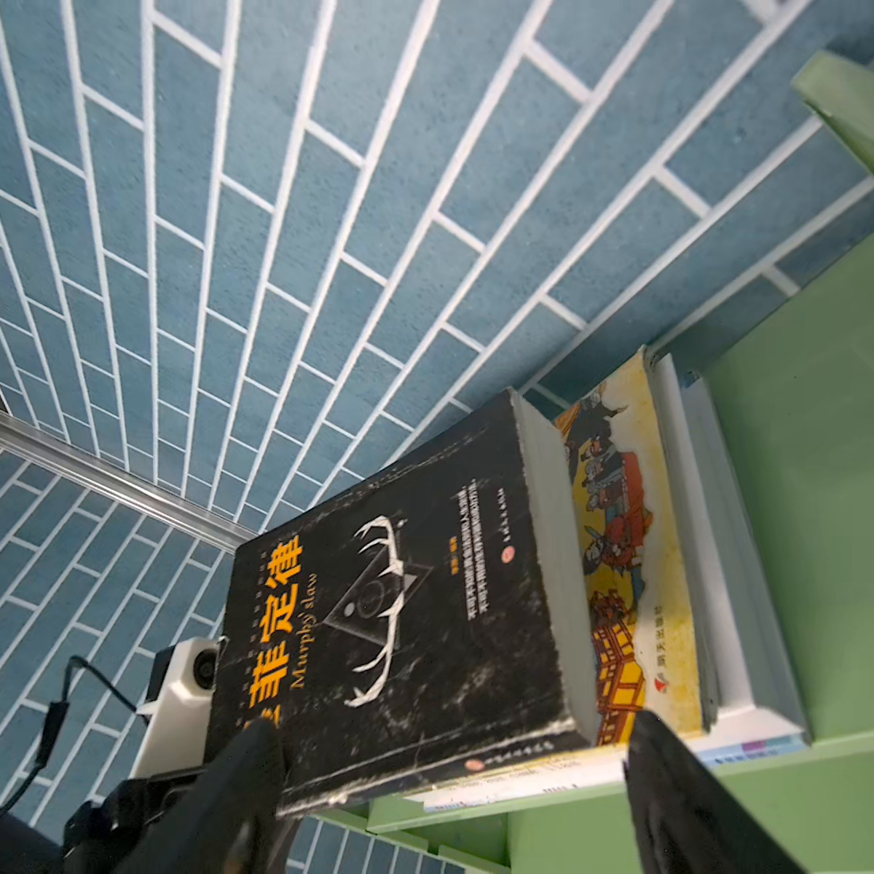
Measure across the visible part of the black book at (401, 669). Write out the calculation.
Real size ≈ 14.1 cm
Endpoints: (359, 484), (427, 784)
Size in the image = √((427 − 359)² + (784 − 484)²) = 308 px
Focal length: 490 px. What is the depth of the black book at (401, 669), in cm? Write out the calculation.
Depth = focal length × real size / size in the image = 490 × 14.1 / 308 = 22.4 cm
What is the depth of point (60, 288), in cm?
43.2
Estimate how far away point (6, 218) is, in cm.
38.4
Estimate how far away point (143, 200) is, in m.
0.34
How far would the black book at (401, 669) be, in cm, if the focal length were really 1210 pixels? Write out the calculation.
Depth = focal length × real size / size in the image = 1210 × 14.1 / 308 = 55.4 cm
